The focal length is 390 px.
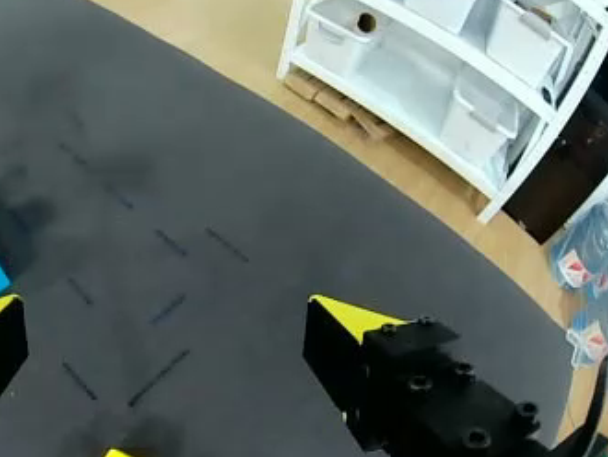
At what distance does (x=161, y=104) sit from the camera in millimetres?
394

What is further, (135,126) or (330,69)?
(330,69)

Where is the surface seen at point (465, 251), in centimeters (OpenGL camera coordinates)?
(17.8, -3.0, -40.0)

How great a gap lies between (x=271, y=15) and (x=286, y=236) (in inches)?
82.99

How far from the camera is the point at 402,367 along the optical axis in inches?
3.07

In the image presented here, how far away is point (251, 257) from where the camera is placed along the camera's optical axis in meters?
0.325

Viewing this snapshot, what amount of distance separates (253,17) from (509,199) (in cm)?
166.4

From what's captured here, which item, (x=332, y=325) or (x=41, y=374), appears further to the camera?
(x=41, y=374)

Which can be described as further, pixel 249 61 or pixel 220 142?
pixel 249 61

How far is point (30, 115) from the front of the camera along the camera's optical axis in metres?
0.331

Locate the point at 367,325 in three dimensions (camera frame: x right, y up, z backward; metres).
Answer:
(0.017, -0.025, -0.099)

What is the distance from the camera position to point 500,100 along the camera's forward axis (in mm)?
1414

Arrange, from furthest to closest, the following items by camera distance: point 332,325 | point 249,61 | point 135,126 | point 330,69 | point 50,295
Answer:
point 249,61 → point 330,69 → point 135,126 → point 50,295 → point 332,325

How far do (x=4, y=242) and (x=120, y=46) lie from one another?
0.319 meters

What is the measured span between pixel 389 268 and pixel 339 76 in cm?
132.6

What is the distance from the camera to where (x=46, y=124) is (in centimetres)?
33.2

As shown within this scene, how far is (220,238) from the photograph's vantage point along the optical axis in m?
0.325

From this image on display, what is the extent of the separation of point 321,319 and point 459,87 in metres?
1.533

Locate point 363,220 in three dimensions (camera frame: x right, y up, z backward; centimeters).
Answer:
(5.9, 0.7, -38.3)

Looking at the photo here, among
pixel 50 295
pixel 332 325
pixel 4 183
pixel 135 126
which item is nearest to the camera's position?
pixel 332 325

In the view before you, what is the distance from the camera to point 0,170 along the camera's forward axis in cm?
28.6

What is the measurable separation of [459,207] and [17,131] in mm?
1540

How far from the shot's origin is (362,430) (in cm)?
8.5
